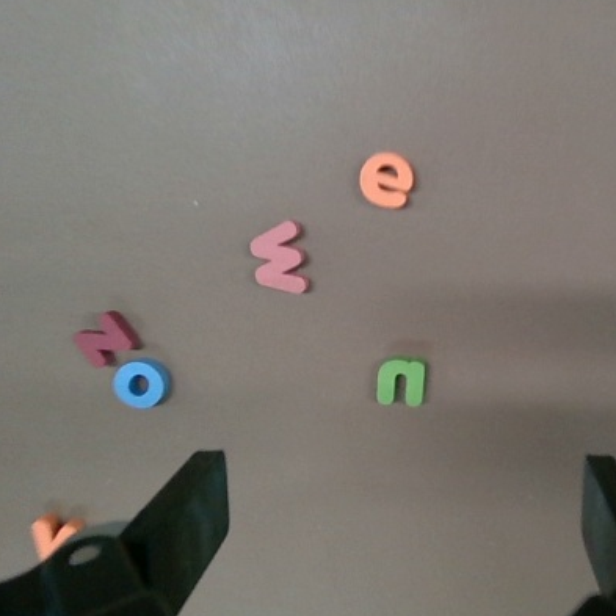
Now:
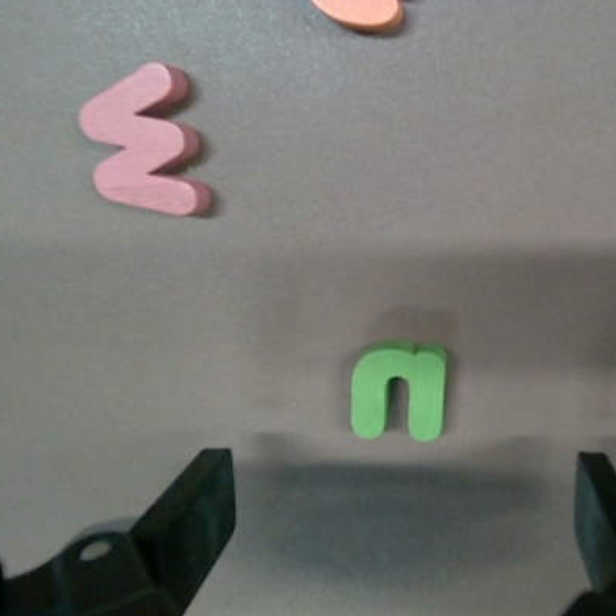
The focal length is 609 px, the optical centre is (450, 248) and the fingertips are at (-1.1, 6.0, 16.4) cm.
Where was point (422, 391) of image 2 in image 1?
[413, 381]
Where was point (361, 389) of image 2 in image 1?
[382, 380]
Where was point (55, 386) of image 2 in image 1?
[222, 376]
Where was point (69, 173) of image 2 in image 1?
[242, 272]
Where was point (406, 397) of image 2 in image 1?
[405, 384]
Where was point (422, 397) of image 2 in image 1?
[413, 384]
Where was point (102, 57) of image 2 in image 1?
[261, 215]
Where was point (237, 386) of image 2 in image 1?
[317, 377]
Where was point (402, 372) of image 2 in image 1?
[403, 371]
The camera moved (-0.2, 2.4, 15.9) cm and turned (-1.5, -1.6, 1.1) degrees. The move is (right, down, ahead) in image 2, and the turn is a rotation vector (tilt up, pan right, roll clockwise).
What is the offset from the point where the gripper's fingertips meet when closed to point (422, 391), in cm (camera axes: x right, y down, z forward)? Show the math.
In image 1: (413, 381)
Lens distortion: small
Corrected for the turn = (413, 381) rotated by (1.5, 1.6, -1.1) degrees = (433, 365)
Parallax in y = 365 − 391 = -26 px
Pixels from centre = 365 − 248 = 117 px
Depth = (focal length × move down − pixels from centre × move ahead) ÷ parallax = (609 × 2.4 − 117 × 15.9) ÷ (-26) = (1461.6 − 1860.3) ÷ (-26) = -398.7 ÷ (-26) = 15.3 cm
Right of the camera = (x − centre x) × depth ÷ focal length = (422 − 450) × 15.3 ÷ 609 = -0.7 cm
Down from the camera = (y − centre y) × depth ÷ focal length = (391 − 248) × 15.3 ÷ 609 = 3.6 cm
Offset = (right, down, depth) − fingertips = (-0.7, 3.6, 15.3) − (-1.1, 6.0, 16.4) = (0.4, -2.4, -1.1) cm
Would closing now pinch that exact spot? no
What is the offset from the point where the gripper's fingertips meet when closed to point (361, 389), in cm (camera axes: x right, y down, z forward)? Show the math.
In image 1: (382, 380)
Lens distortion: small
Corrected for the turn = (382, 380) rotated by (1.5, 1.6, -1.1) degrees = (402, 364)
Parallax in x = 402 − 361 = 41 px
Pixels from centre = 402 − 450 = -48 px
Depth = (focal length × move right − pixels from centre × move ahead) ÷ parallax = (609 × (-0.2) − (-48) × 15.9) ÷ 41 = (-121.8 − (-763.2)) ÷ 41 = 641.4 ÷ 41 = 15.6 cm
Right of the camera = (x − centre x) × depth ÷ focal length = (361 − 450) × 15.6 ÷ 609 = -2.3 cm
Down from the camera = (y − centre y) × depth ÷ focal length = (389 − 248) × 15.6 ÷ 609 = 3.6 cm
Offset = (right, down, depth) − fingertips = (-2.3, 3.6, 15.6) − (-1.1, 6.0, 16.4) = (-1.2, -2.4, -0.8) cm
Would closing now pinch that exact spot? no
